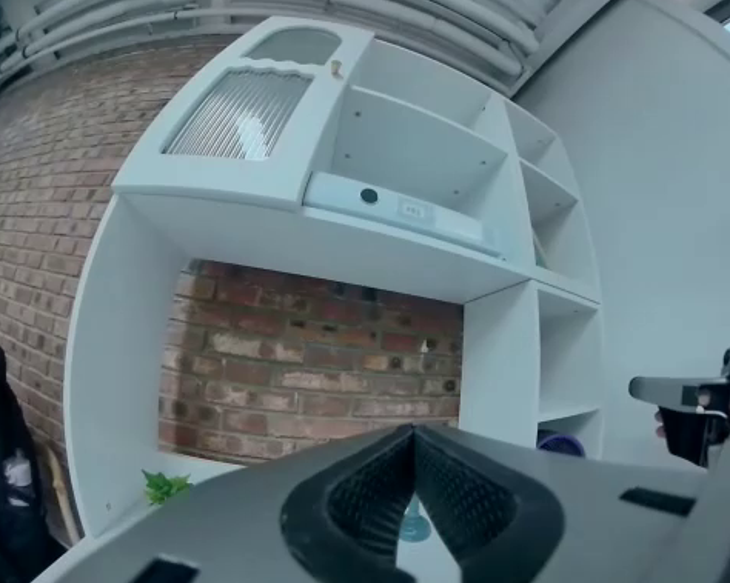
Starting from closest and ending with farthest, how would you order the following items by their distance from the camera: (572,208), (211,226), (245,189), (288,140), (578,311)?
1. (245,189)
2. (288,140)
3. (211,226)
4. (578,311)
5. (572,208)

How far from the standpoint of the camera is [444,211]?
358 millimetres

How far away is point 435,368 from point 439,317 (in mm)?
153

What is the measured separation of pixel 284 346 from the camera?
1.858 feet

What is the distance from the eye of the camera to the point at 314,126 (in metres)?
0.333

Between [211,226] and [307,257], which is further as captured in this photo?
[307,257]

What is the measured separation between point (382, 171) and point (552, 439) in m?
0.784

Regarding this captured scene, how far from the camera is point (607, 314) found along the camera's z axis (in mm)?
514

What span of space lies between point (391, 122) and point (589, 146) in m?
0.926

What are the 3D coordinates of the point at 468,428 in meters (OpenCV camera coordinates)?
(0.237, 0.329, 0.460)

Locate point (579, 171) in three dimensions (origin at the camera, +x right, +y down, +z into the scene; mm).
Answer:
(884, -548, 680)

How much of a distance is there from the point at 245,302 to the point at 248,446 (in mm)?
353

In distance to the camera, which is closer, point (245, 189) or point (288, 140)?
point (245, 189)

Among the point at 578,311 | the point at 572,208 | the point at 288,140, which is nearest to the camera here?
the point at 288,140

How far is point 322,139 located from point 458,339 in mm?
618

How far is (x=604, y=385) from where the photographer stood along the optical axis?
1.144 feet

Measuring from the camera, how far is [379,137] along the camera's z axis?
51.7 centimetres

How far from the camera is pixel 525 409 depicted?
1.047ft

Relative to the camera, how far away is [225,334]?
0.546 m

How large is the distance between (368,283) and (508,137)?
538mm

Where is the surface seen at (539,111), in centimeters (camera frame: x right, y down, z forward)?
(94.6, -109.1, 93.1)

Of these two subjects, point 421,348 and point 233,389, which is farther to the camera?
point 421,348

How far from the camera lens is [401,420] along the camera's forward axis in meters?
0.568
